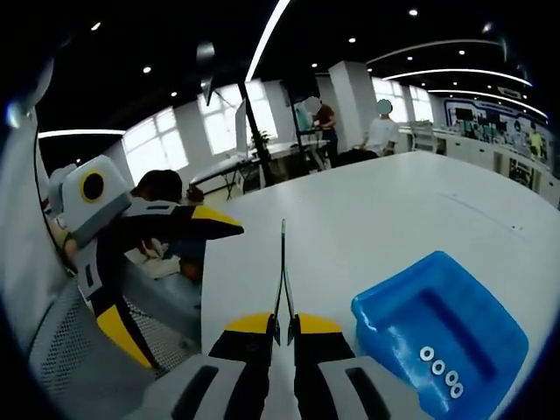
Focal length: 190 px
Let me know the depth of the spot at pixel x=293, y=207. Maybe 17.6 inches.
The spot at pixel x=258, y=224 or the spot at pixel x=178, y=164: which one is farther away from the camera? The spot at pixel x=178, y=164, it's more distant.
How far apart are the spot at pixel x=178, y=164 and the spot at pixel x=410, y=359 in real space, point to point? Just about 180.4 inches.
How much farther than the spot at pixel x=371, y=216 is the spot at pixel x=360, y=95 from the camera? That's about 102.0 inches.
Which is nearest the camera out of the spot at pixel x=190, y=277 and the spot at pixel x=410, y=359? The closer one is the spot at pixel x=410, y=359.
